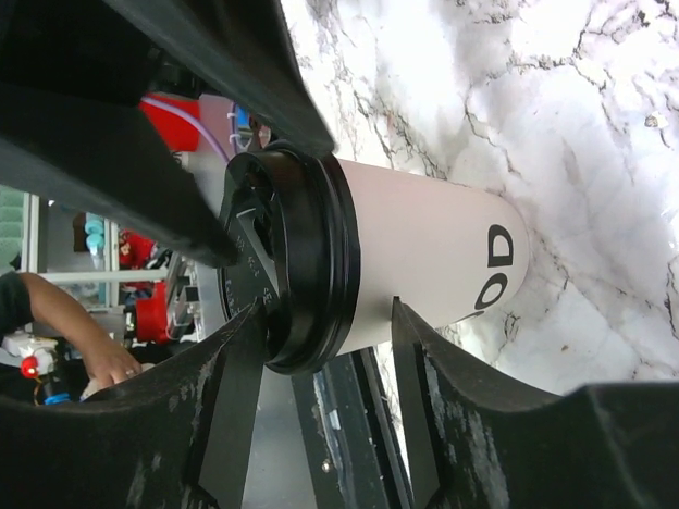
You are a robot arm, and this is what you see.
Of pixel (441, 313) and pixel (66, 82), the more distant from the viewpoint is pixel (441, 313).
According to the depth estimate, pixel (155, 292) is 112.0cm from the camera.
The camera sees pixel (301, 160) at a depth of 14.1cm.
